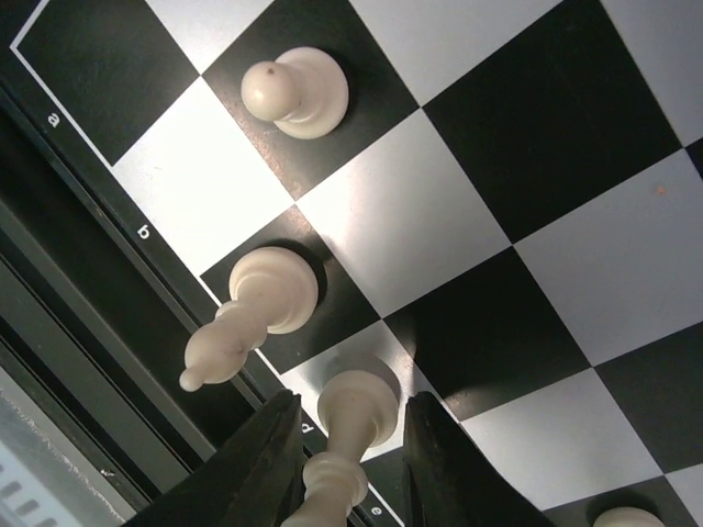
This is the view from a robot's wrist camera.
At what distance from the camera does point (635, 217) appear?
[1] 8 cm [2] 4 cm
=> [1] 8 cm
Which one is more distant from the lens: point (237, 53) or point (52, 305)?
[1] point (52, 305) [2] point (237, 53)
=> [1] point (52, 305)
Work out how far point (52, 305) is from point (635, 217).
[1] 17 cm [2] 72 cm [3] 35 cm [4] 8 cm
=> [1] 17 cm
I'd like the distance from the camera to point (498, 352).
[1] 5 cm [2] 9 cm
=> [2] 9 cm
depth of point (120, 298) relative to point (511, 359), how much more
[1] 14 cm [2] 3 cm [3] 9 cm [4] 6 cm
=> [4] 6 cm
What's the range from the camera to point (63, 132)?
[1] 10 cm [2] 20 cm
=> [1] 10 cm
